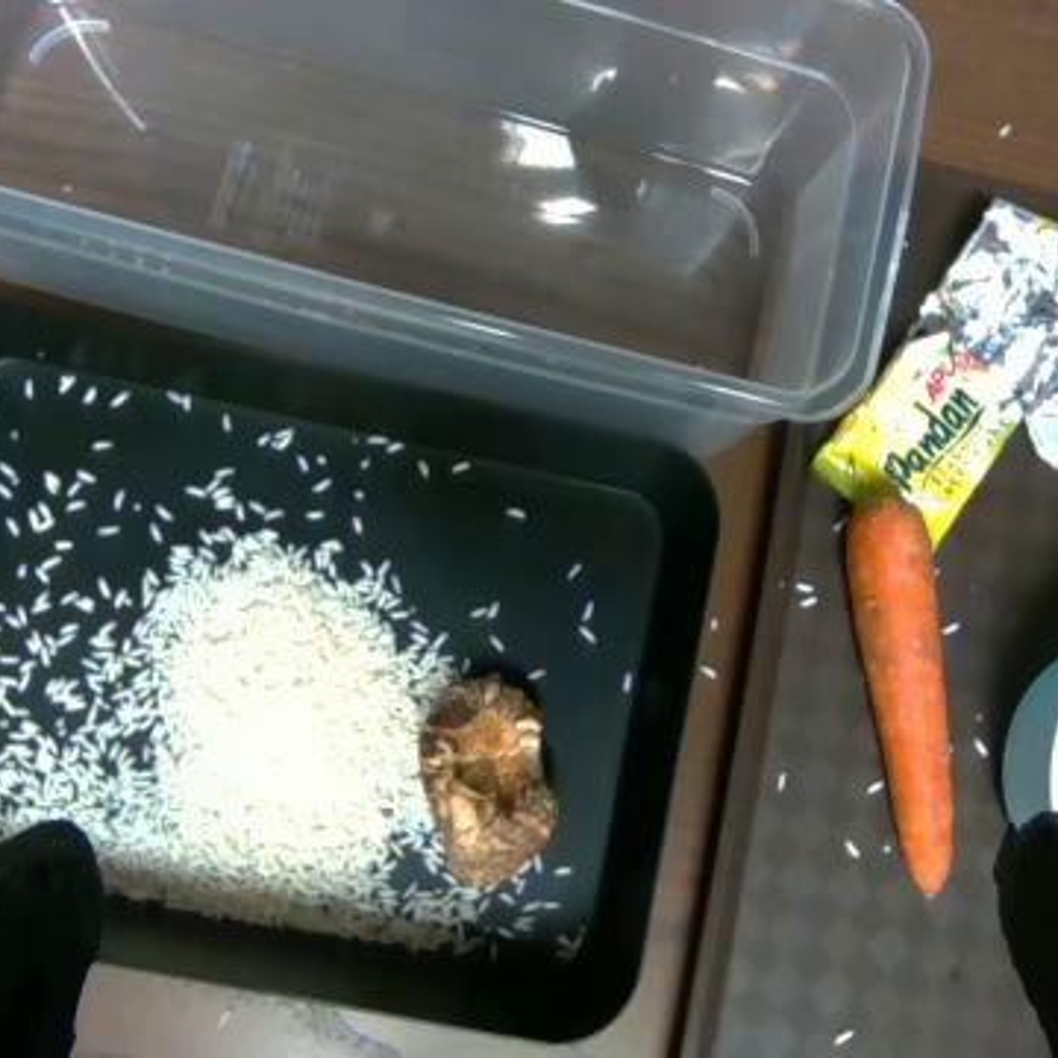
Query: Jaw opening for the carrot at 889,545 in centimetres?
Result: 2.3cm
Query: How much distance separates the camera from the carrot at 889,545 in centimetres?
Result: It's 32.2cm away.
